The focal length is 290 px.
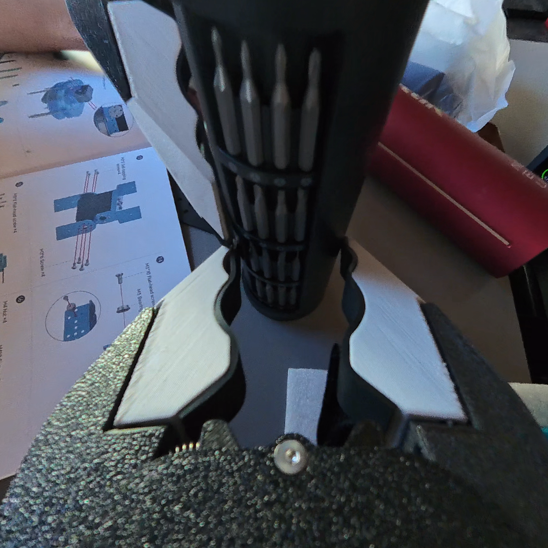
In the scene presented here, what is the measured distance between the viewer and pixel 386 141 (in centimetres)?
19.5

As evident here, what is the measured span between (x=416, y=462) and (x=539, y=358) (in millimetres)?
193

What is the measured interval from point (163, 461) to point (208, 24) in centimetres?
8.0

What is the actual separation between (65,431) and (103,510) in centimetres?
2.2

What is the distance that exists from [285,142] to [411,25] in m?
0.033

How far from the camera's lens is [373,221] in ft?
0.720

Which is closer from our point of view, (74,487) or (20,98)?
(74,487)

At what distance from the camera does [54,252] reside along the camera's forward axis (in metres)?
0.215

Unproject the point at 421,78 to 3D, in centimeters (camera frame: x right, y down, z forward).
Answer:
(12.2, -16.1, 22.8)

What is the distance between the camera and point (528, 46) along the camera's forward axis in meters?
0.310

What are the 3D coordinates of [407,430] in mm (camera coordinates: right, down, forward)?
(29, 33, 61)

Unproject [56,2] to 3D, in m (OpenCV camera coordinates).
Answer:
(-0.176, -0.223, 0.250)

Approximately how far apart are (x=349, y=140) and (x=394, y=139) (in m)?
0.148

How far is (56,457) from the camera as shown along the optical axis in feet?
0.193

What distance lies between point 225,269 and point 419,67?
0.799ft

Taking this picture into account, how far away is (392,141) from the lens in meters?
0.192

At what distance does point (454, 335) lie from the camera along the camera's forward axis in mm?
77

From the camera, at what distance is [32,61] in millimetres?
295

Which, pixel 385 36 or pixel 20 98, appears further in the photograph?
pixel 20 98

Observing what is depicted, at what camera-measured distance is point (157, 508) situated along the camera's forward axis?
47mm
